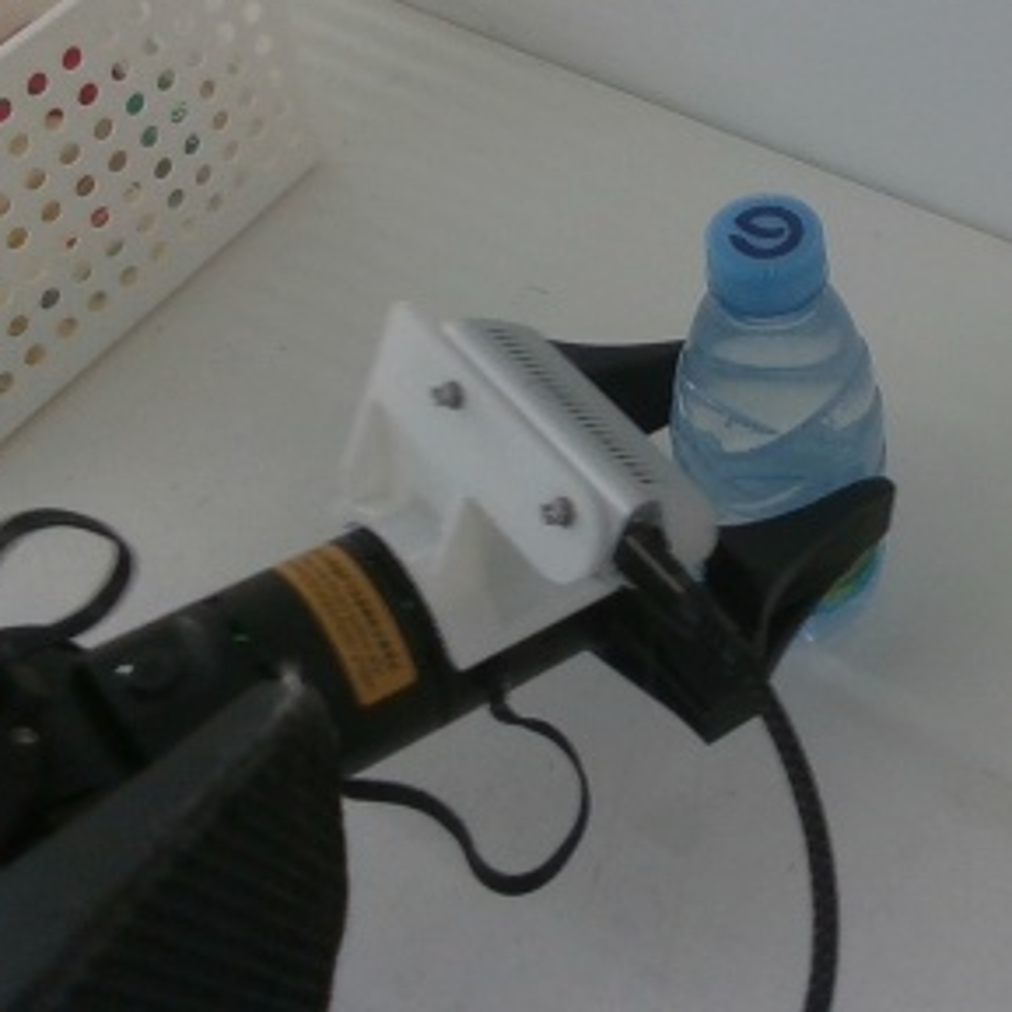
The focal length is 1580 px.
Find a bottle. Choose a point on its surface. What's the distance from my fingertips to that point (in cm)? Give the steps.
Where the fingertips would meet: at (810, 817), depth ≈ 11.9 cm
Bottle: at (779, 404), depth ≈ 43.2 cm
Forward = object depth - fingertip depth = 43.2 - 11.9 = 31.3 cm
Right of the fingertips ≈ 1.1 cm
Down from the fingertips ≈ -2.8 cm
Straight-line distance = √(forward² + right² + down²) = √(31.3² + 1.1² + (-2.8)²) = 31.4 cm
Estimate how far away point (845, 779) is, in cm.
48.8
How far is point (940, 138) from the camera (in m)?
0.628
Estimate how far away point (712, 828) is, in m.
0.479
